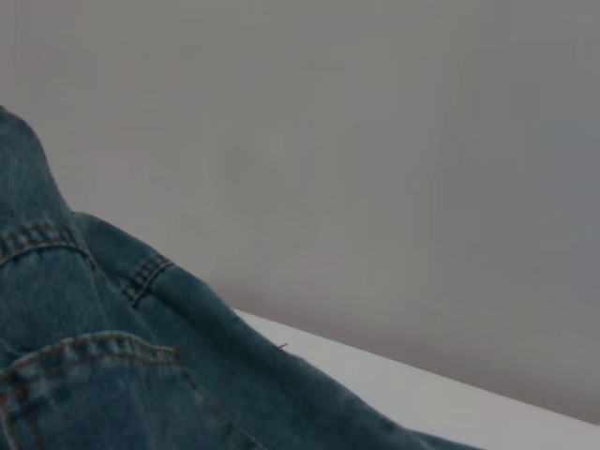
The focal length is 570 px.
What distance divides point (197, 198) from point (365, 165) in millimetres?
148

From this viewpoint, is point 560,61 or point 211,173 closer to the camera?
point 560,61

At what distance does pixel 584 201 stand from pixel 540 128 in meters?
0.05

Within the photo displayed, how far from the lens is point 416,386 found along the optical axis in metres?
0.36

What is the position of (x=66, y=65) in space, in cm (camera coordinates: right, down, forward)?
(-19.7, -13.2, 47.1)

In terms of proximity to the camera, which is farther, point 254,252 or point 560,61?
point 254,252

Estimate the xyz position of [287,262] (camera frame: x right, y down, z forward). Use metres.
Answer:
(-0.015, 0.028, 0.443)

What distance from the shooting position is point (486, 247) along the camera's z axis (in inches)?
14.64

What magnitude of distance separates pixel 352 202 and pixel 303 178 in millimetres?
41

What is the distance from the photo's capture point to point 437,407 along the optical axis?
33.9 cm

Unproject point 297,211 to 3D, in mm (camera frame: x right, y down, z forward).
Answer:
(-7, -11, 425)

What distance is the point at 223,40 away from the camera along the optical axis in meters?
0.40

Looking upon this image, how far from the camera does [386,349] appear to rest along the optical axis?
42.7 cm

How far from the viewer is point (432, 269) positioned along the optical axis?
393 millimetres

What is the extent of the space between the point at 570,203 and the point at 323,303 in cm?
18.9

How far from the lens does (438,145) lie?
0.36 metres

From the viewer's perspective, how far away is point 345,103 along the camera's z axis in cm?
38.1

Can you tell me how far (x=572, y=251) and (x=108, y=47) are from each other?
36.5 cm

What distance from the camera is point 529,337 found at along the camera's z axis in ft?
1.23

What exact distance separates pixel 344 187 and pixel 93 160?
0.23 meters
